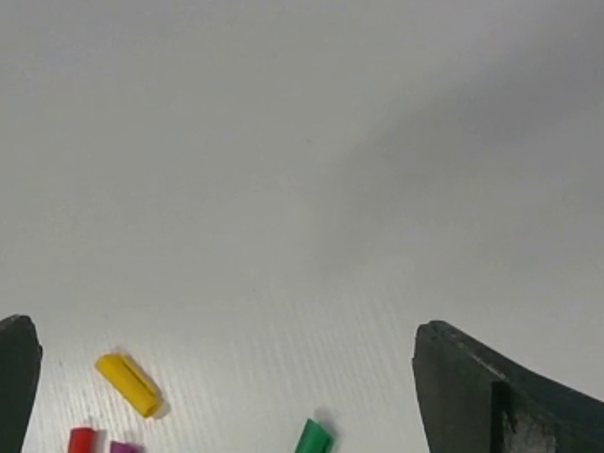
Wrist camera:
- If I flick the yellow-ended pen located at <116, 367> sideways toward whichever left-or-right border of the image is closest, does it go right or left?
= left
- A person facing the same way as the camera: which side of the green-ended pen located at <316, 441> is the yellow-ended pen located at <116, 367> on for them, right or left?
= left
